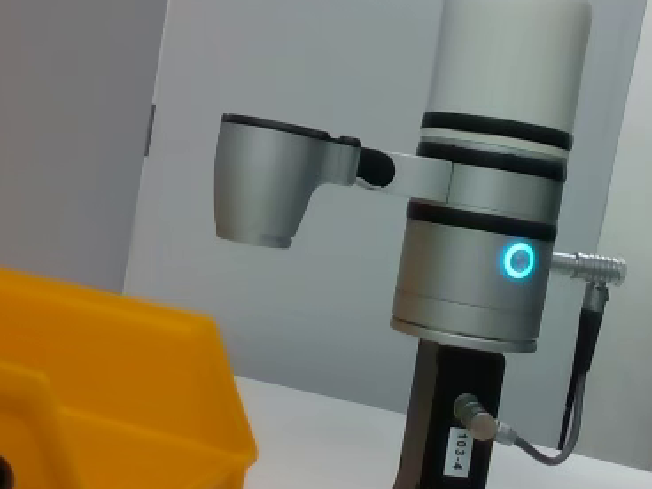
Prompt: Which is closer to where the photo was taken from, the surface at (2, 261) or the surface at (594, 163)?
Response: The surface at (2, 261)

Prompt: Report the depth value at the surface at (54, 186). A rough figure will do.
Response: 31 inches

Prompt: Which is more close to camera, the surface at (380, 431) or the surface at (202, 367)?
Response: The surface at (202, 367)

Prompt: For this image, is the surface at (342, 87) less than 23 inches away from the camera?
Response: No

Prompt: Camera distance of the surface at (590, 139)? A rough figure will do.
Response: 36 inches

